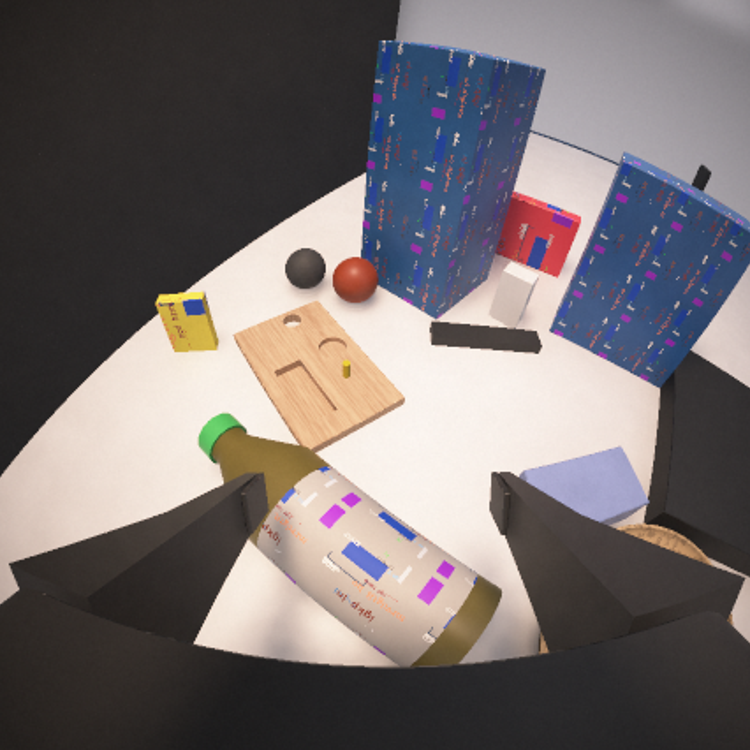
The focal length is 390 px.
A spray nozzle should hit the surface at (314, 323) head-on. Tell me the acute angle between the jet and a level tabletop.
About 90°

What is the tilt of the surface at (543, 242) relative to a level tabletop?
About 90°

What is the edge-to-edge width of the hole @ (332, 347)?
About 23 mm

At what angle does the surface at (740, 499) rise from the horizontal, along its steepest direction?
About 0°

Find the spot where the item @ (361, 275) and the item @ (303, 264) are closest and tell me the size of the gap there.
About 11 mm

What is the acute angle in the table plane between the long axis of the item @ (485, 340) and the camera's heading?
About 88°

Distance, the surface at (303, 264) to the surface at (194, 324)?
About 114 mm

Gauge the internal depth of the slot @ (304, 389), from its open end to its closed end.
About 7 mm

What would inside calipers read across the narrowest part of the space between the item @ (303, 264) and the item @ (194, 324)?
About 88 mm

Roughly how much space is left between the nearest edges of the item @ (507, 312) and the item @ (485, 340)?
About 9 mm

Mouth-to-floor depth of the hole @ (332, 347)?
About 5 mm

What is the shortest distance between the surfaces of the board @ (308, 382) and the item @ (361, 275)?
About 17 mm

